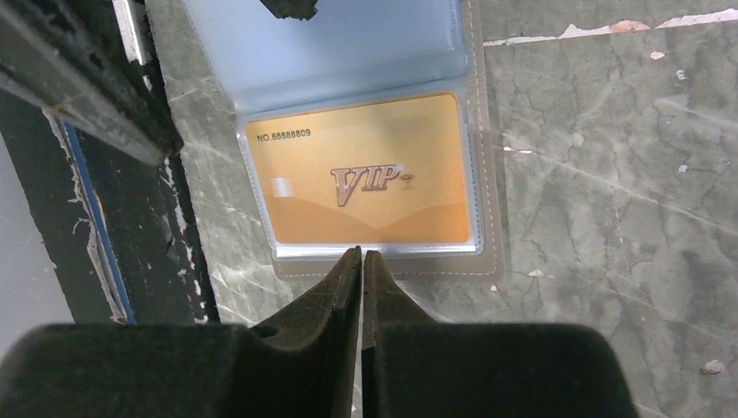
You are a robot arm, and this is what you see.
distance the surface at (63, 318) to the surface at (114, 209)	0.112 m
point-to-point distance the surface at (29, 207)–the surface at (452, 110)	0.262 m
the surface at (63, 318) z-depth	0.274 m
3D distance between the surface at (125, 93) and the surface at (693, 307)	0.175 m
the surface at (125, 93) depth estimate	0.063 m
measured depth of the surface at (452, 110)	0.132 m
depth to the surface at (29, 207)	0.245 m
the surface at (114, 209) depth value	0.224 m
